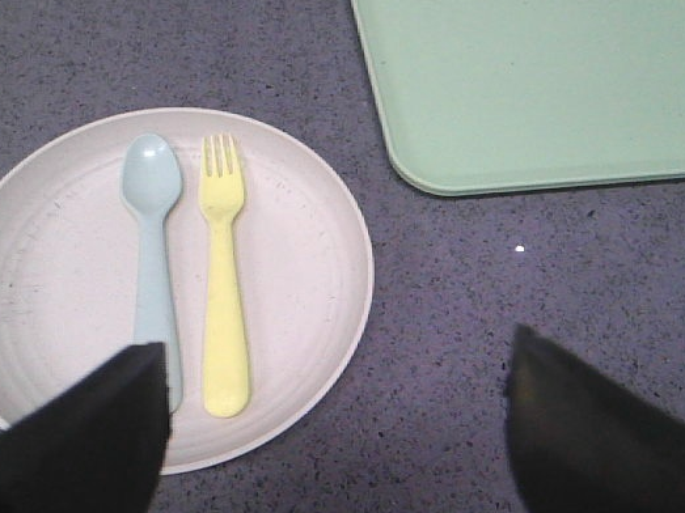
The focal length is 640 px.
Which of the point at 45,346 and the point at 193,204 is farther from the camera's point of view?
the point at 193,204

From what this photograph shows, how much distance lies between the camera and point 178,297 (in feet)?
1.097

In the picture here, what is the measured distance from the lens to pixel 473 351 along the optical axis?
0.332m

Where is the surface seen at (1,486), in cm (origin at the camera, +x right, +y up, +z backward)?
(-3.7, -2.5, -7.2)

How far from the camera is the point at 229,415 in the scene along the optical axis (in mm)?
296

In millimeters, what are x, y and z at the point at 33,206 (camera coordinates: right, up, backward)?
(-164, 27, -341)

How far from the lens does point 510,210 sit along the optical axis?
1.243ft

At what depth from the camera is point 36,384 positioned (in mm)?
301

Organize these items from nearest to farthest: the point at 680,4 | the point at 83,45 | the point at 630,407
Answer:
the point at 630,407 < the point at 83,45 < the point at 680,4

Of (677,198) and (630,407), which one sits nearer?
(630,407)

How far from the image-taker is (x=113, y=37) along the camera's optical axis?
1.380ft

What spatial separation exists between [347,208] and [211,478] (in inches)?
5.82

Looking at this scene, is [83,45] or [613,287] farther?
[83,45]

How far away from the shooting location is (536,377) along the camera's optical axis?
0.100 metres

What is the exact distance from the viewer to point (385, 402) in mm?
315

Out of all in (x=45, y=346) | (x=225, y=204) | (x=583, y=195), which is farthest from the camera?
(x=583, y=195)

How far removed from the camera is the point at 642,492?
0.255 ft

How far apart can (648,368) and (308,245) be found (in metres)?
0.187

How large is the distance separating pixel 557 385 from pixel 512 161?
12.52 inches

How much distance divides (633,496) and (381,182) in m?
0.312

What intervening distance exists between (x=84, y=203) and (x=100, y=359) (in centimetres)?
9.2

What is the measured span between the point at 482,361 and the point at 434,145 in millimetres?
140

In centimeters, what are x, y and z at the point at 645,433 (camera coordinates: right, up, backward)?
(3.7, -2.2, -8.0)
